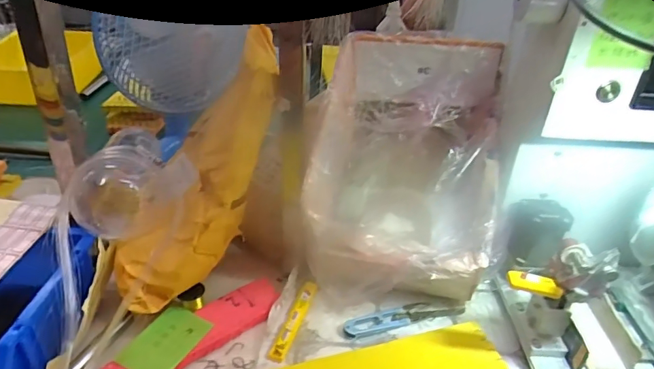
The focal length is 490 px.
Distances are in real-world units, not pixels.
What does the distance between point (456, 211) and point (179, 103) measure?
13.05 inches

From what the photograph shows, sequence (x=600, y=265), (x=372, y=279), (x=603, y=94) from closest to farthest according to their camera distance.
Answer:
(x=600, y=265)
(x=603, y=94)
(x=372, y=279)

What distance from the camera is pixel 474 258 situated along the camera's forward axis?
451 mm

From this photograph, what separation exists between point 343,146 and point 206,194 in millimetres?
174

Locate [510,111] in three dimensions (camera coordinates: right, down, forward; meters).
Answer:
(0.189, -0.075, 0.502)

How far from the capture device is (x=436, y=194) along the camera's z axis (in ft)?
1.718

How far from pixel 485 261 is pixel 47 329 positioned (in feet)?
1.239

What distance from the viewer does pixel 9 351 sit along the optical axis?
35.6 cm

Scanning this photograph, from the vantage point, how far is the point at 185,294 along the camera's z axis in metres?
0.473

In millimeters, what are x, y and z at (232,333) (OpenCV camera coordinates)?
(-87, 138, 451)

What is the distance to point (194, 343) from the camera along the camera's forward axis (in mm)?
438

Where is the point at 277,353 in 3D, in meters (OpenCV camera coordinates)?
(-0.045, 0.154, 0.442)

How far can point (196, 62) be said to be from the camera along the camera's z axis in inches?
21.24

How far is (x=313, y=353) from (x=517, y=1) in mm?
362

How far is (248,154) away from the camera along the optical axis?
1.408 feet

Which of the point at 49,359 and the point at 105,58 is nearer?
the point at 49,359

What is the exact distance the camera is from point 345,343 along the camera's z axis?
460mm

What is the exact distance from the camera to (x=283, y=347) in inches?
17.46

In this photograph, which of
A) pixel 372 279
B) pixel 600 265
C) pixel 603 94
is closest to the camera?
pixel 600 265

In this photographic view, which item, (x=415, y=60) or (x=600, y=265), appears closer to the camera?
(x=600, y=265)

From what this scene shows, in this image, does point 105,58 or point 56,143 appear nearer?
point 56,143

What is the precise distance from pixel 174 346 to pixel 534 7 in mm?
424

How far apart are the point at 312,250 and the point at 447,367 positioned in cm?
16.6
